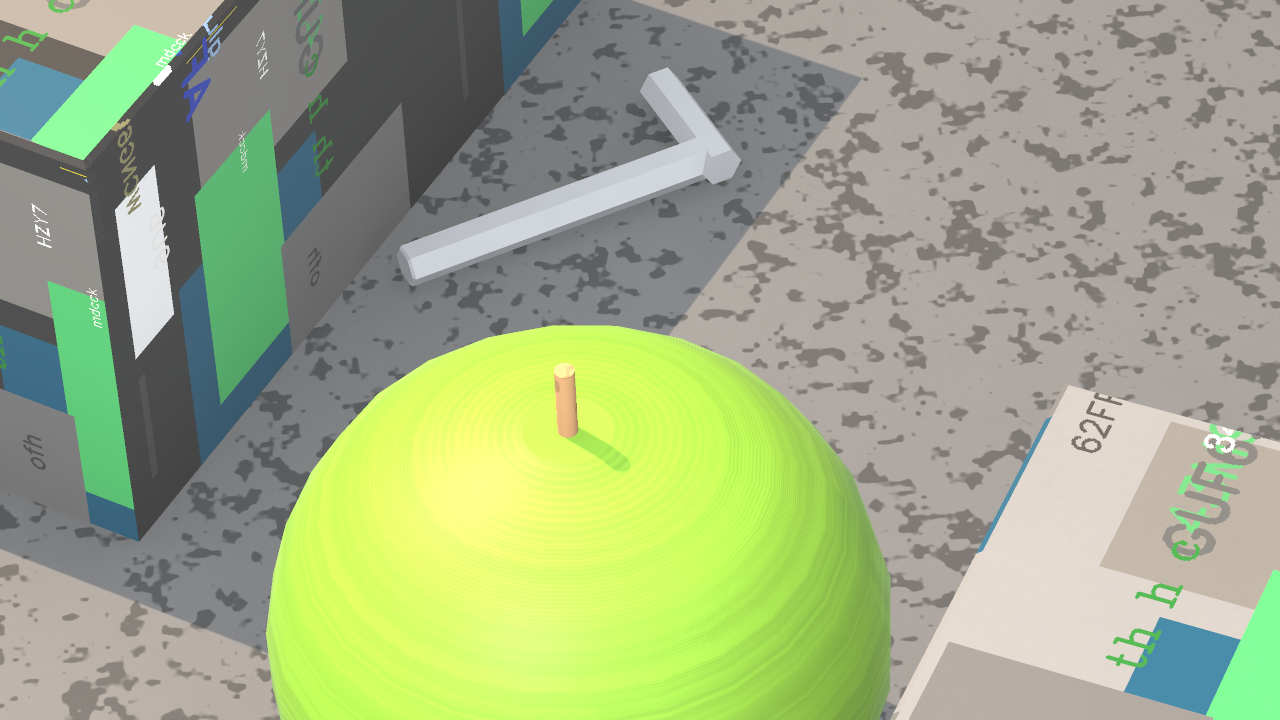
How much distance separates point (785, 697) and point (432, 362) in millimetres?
65

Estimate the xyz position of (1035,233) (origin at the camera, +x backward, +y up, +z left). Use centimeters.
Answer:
(-79.2, 1.8, -5.6)

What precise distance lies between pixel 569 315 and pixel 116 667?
0.09m

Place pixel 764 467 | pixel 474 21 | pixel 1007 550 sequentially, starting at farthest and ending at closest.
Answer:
1. pixel 474 21
2. pixel 764 467
3. pixel 1007 550

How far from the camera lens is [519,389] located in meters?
0.67

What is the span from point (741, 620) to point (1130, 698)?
0.07 m

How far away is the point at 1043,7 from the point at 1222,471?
215mm

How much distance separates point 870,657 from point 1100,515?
66 millimetres

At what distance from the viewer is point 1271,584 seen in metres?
0.61

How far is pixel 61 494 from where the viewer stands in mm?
755

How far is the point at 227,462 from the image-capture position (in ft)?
2.51

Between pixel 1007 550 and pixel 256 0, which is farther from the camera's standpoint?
pixel 256 0

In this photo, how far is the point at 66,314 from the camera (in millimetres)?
727

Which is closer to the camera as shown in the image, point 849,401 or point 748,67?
point 849,401

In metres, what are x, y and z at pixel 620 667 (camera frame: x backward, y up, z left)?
(-0.654, -0.036, 0.002)

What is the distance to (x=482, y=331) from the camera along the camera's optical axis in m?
0.78

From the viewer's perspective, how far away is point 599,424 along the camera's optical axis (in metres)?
0.67

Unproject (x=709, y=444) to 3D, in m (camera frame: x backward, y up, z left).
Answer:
(-0.667, -0.010, -0.008)

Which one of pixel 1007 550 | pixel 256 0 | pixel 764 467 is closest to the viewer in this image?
pixel 1007 550

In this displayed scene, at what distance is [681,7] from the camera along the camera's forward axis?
0.83 m

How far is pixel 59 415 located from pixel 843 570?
0.414 feet

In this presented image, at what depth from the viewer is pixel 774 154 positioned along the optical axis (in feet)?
2.64
